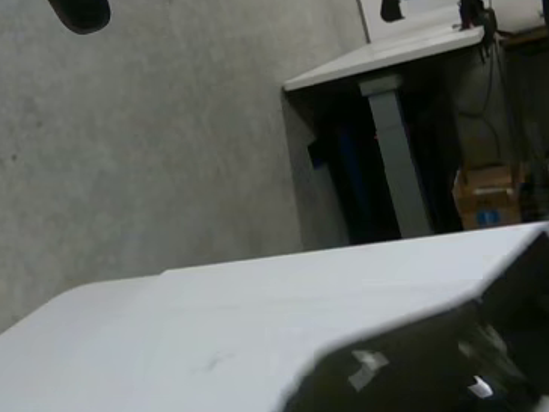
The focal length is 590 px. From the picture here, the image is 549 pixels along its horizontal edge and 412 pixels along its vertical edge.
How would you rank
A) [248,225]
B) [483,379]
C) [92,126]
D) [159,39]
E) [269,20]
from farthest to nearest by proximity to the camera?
1. [269,20]
2. [248,225]
3. [159,39]
4. [92,126]
5. [483,379]

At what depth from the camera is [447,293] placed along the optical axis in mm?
535

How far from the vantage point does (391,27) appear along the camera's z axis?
2.452 meters

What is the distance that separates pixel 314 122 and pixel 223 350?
143.8 cm

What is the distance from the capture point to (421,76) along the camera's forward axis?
1.794 metres

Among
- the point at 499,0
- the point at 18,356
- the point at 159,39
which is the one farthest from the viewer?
the point at 499,0

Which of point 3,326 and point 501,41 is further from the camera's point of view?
point 501,41

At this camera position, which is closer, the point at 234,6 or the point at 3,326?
the point at 3,326

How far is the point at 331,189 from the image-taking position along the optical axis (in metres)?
1.992

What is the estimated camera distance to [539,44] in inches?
78.83

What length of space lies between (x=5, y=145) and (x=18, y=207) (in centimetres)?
8.9

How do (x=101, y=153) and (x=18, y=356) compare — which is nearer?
(x=18, y=356)

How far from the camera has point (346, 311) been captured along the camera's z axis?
1.853ft

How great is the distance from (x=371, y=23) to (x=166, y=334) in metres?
2.137

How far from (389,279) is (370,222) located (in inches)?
55.88

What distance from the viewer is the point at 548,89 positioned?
2.101 m

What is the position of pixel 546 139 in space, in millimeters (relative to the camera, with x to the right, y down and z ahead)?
(1037, -252, 2174)

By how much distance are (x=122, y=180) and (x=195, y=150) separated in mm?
252

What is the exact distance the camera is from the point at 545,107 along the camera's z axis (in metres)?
2.129

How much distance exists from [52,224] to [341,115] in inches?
48.45

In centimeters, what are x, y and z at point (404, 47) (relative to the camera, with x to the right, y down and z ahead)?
(38.8, -47.1, 171.0)

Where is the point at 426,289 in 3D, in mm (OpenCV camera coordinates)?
(144, 78, 558)

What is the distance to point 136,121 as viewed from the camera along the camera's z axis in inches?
44.13
